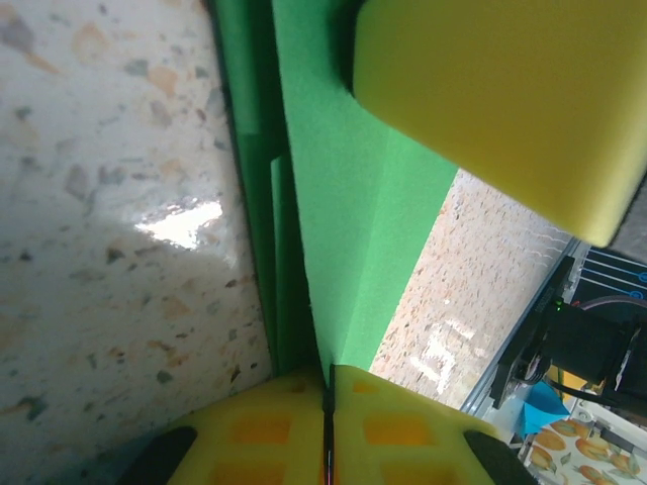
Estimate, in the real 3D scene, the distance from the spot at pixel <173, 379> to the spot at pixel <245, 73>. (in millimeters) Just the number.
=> 47
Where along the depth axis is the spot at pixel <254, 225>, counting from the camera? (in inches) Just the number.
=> 2.5
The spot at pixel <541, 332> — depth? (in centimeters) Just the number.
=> 36.6
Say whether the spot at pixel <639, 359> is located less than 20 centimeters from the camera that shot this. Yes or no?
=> no
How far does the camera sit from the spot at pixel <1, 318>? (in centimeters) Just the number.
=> 4.1
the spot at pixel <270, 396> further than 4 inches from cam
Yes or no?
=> no
